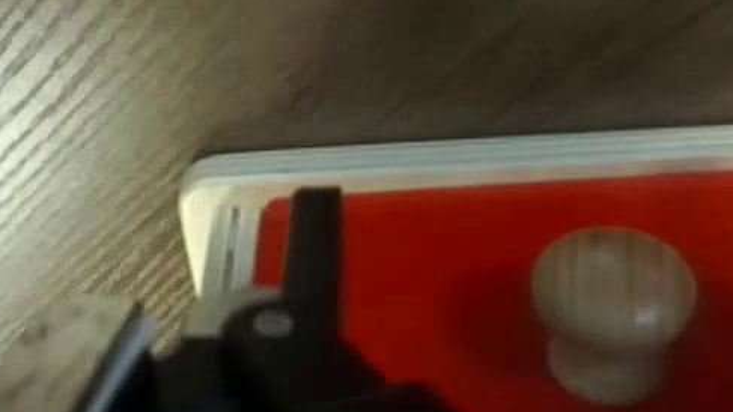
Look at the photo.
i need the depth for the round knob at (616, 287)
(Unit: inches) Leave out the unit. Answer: 6.8
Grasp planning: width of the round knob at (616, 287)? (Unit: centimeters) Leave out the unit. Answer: 2.4
